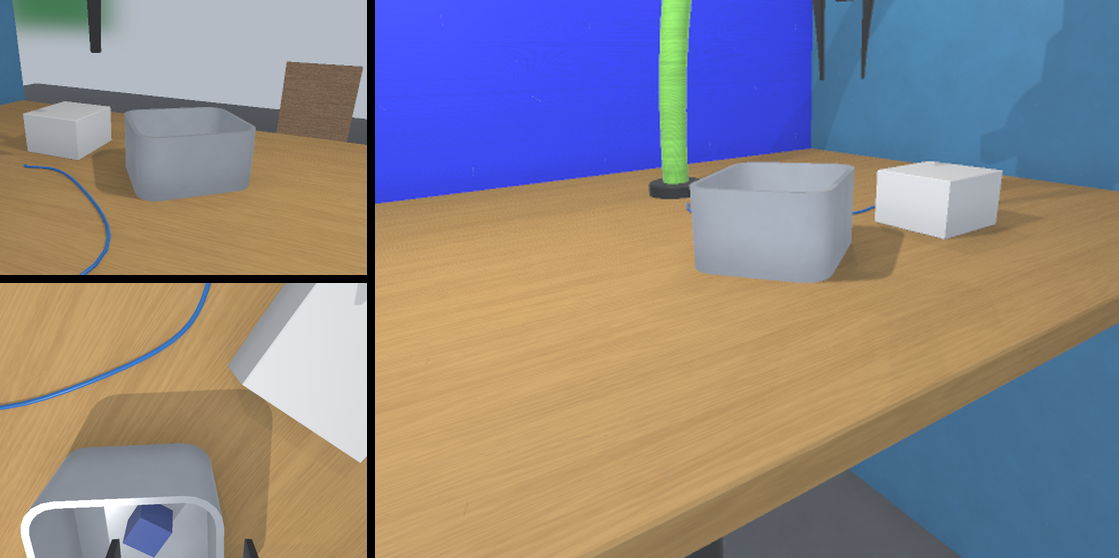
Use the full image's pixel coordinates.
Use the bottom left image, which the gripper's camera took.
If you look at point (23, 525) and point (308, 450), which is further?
point (308, 450)

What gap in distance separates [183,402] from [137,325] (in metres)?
0.075

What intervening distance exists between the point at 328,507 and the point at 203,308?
230mm

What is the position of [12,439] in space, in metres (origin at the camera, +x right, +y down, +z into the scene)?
(-0.155, 0.017, 0.289)

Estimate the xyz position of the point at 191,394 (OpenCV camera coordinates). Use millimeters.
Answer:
(7, -23, 276)

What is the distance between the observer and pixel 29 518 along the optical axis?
21.8 cm

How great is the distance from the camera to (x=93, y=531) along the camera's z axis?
0.322 metres

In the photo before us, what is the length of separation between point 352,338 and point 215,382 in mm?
110

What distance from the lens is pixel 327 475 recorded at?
0.307 meters

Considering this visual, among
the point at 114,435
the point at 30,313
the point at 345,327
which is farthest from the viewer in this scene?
the point at 114,435

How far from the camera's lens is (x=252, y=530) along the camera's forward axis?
0.329 metres

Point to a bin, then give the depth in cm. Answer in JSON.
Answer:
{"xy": [124, 486], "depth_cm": 22.7}

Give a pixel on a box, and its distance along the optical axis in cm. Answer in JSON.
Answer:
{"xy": [313, 360], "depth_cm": 20.1}

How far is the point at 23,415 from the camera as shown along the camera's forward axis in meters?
0.281

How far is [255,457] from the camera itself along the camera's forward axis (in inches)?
11.78

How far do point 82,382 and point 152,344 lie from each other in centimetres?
6.7

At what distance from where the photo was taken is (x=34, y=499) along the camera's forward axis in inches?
12.26

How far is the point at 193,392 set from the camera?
276 millimetres

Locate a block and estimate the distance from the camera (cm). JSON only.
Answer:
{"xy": [149, 528], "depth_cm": 28.2}
